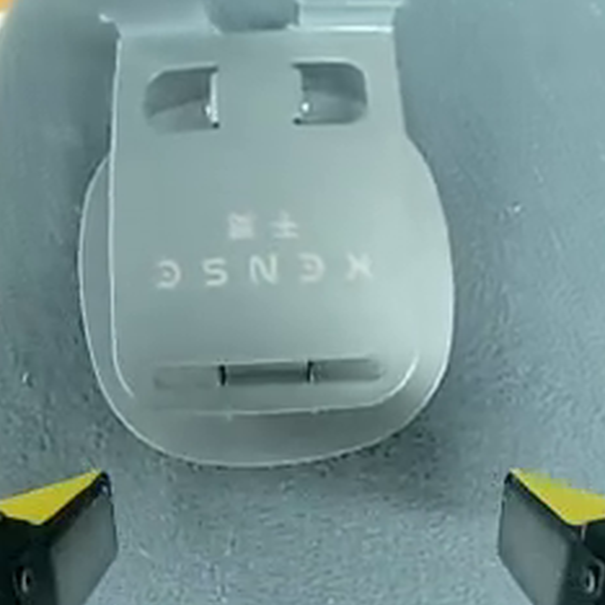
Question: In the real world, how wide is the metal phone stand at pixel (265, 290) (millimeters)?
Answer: 86 mm

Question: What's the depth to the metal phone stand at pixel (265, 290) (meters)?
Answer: 0.102 m

